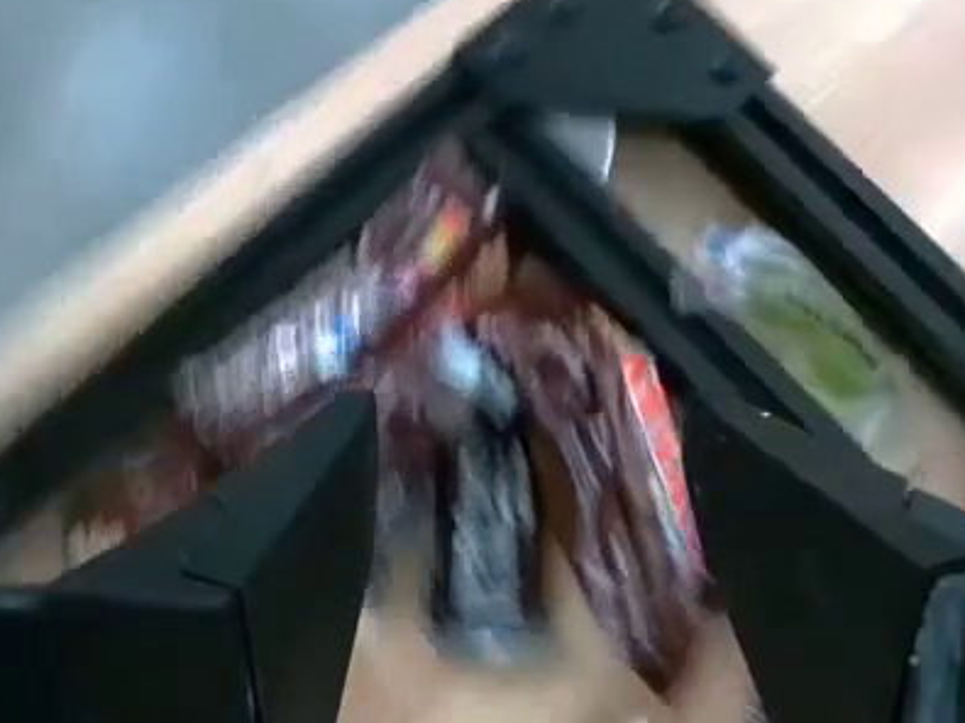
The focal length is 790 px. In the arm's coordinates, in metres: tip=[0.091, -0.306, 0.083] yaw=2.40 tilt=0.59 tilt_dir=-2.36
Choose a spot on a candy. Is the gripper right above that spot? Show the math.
Candy: pixel (489, 396)
Spot straight below the gripper: (501, 441)
Offset right in the picture ≈ -0.003 m
Offset up in the picture ≈ 0.009 m
Picture right, in the arm's axes = (cos(yaw), sin(yaw)) = (cos(2.40), sin(2.40)) = (-0.737, 0.675)
Picture up, in the arm's axes = (-sin(yaw), cos(yaw)) = (-0.675, -0.737)
Move = offset right * picture right + offset up * picture up = -0.003 * (-0.737, 0.675) + 0.009 * (-0.675, -0.737) = (-0.004, -0.009) m
New position = tip + move = (0.091, -0.306) + (-0.004, -0.009) = (0.087, -0.315) m
Length of the move = sqrt((-0.004)^2 + (-0.009)^2) = 0.010 m
Lined up (within 0.02 m)? 0.010 < 0.02, so yes
